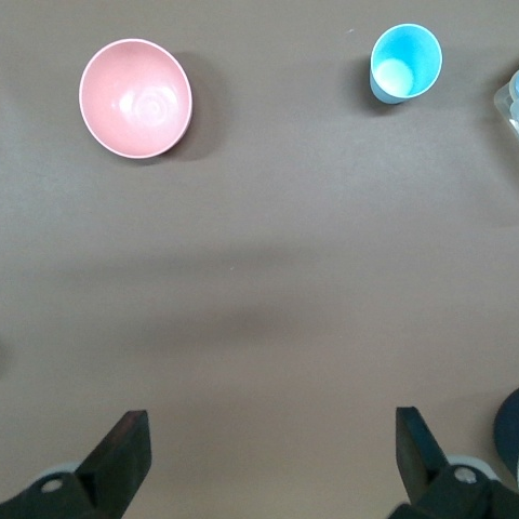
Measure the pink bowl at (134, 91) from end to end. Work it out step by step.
True size: about 13.4 cm
Opposite edges: (96, 138), (174, 59)
Size in pixels = sqrt((174 - 96)^2 + (138 - 59)^2) = 111 px
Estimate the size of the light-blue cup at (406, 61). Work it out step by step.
True size: about 9.0 cm
Opposite edges: (406, 24), (406, 100)
Size in pixels = 100 - 24 = 76 px
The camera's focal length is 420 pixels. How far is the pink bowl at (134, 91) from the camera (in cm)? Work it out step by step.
Depth = focal length * true size / size in pixels = 420 * 13.4 / 111 = 50.7 cm
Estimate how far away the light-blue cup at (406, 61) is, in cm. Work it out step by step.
Depth = focal length * true size / size in pixels = 420 * 9.0 / 76 = 49.7 cm
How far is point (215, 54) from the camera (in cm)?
52.8
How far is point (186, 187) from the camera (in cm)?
55.5
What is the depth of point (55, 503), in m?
0.10
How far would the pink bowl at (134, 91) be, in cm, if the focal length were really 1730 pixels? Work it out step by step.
Depth = focal length * true size / size in pixels = 1730 * 13.4 / 111 = 208.8 cm
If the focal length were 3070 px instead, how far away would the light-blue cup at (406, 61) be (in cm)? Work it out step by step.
Depth = focal length * true size / size in pixels = 3070 * 9.0 / 76 = 363.6 cm
